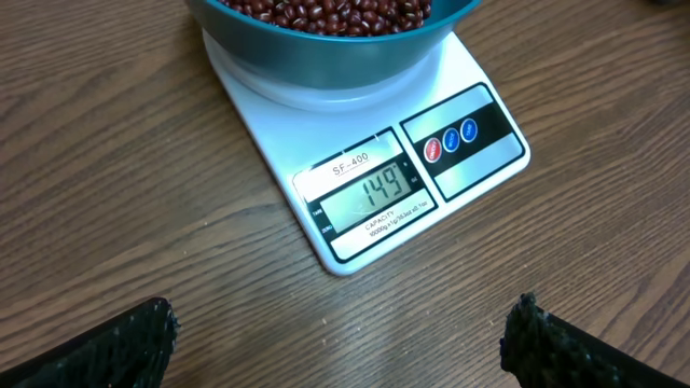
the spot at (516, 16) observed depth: 27.8 centimetres
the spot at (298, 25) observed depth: 18.2 centimetres
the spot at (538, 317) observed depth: 8.2 centimetres
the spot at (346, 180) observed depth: 20.0 centimetres
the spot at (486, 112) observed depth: 22.4 centimetres
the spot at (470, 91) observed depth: 22.5 centimetres
